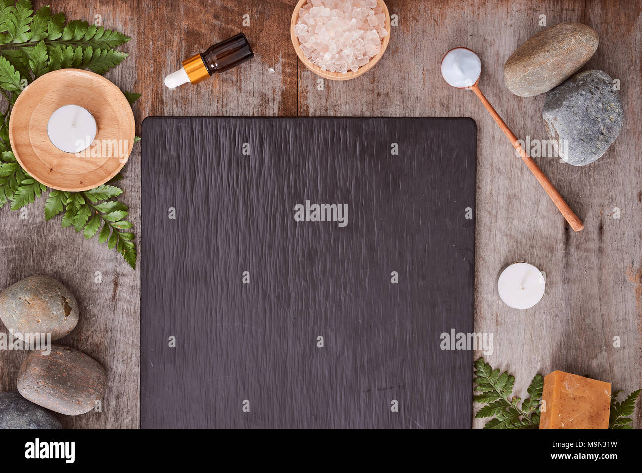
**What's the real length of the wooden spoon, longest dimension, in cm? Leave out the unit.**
17.7

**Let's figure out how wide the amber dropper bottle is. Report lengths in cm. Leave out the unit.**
1.8

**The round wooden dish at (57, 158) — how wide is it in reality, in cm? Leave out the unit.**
9.8

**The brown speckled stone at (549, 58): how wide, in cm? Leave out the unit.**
4.1

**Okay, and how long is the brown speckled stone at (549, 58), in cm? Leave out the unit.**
8.0

